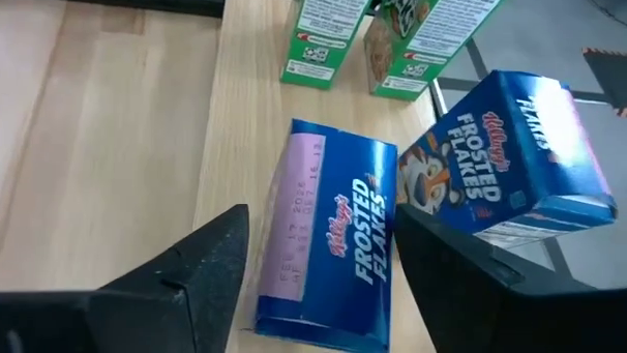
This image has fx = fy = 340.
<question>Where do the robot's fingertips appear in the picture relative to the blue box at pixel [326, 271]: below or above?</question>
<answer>above</answer>
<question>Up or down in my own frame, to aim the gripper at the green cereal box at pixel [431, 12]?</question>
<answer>up</answer>
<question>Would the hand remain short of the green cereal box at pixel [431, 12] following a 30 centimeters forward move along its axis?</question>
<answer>no</answer>
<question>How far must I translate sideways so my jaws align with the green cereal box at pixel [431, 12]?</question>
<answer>right 3.0 inches</answer>
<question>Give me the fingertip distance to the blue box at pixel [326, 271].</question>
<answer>approx. 0.8 inches</answer>
